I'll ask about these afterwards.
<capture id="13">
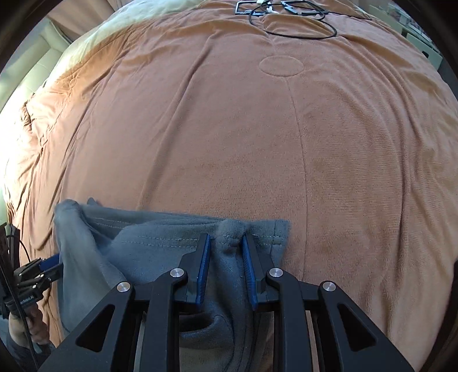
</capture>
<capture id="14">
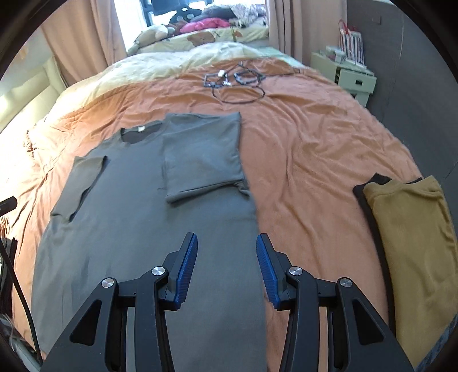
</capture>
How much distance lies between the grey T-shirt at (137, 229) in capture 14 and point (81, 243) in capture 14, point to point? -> 5.8 inches.
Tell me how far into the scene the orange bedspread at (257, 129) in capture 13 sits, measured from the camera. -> 5.8 inches.
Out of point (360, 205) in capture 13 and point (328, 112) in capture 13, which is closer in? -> Point (360, 205) in capture 13.
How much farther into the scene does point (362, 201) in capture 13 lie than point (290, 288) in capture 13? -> 1.7 inches.
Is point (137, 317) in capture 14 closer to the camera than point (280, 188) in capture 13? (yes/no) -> Yes.
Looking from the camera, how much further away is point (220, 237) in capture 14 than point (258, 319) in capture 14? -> 3.0 inches.
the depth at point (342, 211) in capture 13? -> 4.2 inches.
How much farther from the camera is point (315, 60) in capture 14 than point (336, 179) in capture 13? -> 35.3 inches.
